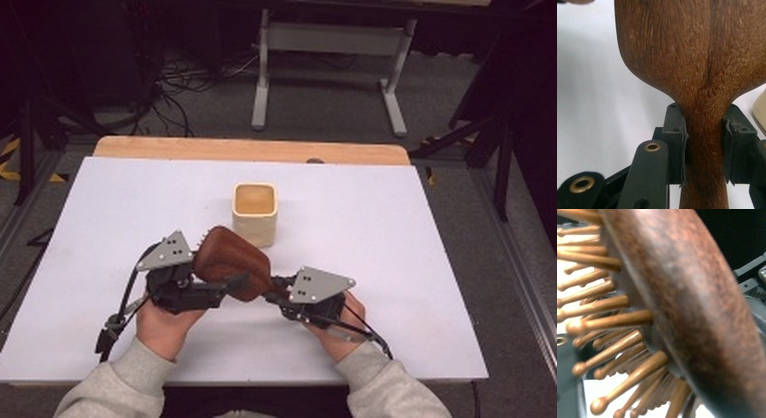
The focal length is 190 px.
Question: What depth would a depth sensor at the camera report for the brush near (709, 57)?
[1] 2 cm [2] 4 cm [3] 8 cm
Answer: 3

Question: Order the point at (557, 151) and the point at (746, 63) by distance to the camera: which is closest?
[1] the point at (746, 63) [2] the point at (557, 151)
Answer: 1

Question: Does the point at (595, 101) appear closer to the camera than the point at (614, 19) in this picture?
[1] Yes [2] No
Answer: 1

